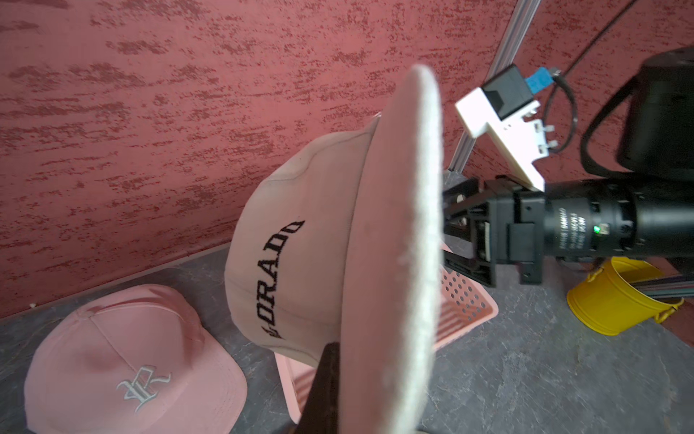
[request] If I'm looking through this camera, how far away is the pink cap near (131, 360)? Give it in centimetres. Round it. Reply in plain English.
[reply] Looking through the camera, the pink cap near (131, 360) is about 29 centimetres away.
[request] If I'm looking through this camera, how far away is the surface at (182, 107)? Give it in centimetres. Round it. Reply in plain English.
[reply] Looking through the camera, the surface at (182, 107) is about 36 centimetres away.
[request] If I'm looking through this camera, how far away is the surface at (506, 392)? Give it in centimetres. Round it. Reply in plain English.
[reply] Looking through the camera, the surface at (506, 392) is about 38 centimetres away.
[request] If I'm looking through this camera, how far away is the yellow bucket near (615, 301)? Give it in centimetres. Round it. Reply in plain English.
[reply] Looking through the camera, the yellow bucket near (615, 301) is about 43 centimetres away.
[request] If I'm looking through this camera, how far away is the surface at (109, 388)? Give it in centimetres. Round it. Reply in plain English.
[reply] Looking through the camera, the surface at (109, 388) is about 27 centimetres away.
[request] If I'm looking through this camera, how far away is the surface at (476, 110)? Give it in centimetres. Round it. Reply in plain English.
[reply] Looking through the camera, the surface at (476, 110) is about 19 centimetres away.
